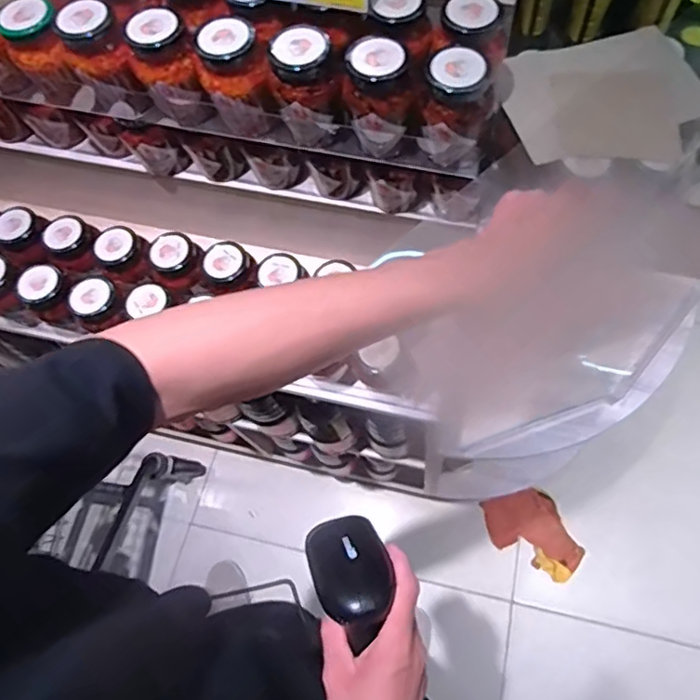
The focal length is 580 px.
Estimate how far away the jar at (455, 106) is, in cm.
55.4
